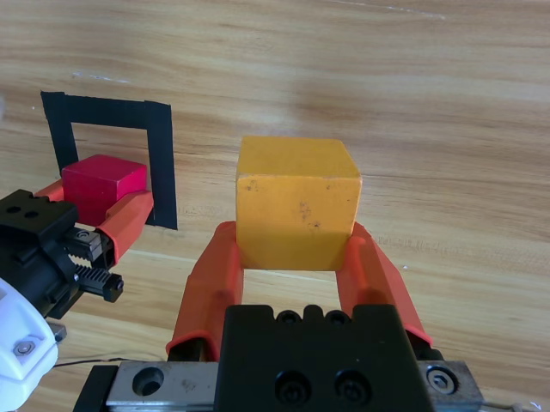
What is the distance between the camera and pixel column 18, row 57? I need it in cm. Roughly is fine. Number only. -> 24
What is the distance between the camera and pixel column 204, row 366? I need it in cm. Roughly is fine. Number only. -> 8
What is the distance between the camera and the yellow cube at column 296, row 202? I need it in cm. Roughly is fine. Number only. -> 12
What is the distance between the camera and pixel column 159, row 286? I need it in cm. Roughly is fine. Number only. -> 32
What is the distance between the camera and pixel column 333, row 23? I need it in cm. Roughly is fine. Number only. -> 20
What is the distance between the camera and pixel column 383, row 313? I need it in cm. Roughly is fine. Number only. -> 8
